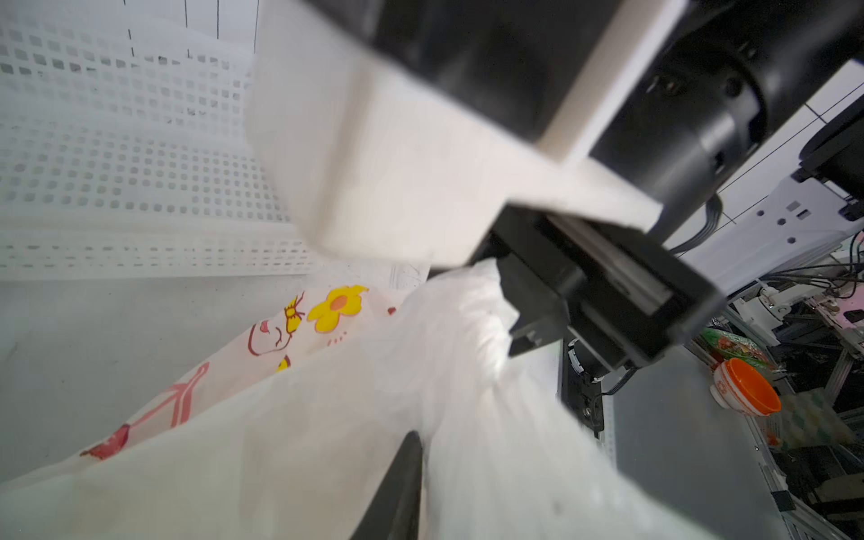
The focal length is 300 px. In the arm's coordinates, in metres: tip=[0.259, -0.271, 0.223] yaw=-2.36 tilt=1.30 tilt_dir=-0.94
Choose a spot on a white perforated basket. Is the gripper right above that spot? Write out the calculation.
White perforated basket: at (136, 190)
Where the gripper would land: (312, 533)
Offset right in the picture: about -0.244 m
Offset up in the picture: about 0.234 m
Picture right, in the arm's axes = (cos(yaw), sin(yaw)) = (cos(-2.36), sin(-2.36)) = (-0.710, -0.704)
Picture up, in the arm's axes = (-sin(yaw), cos(yaw)) = (0.704, -0.710)
Move = offset right * picture right + offset up * picture up = -0.244 * (-0.710, -0.704) + 0.234 * (0.704, -0.710) = (0.338, 0.006) m
Goal = tip + move = (0.259, -0.271) + (0.338, 0.006) = (0.597, -0.265) m
Distance to move = sqrt(0.338^2 + 0.006^2) = 0.338 m
Lined up (within 0.02 m)? 0.338 >= 0.02, so no
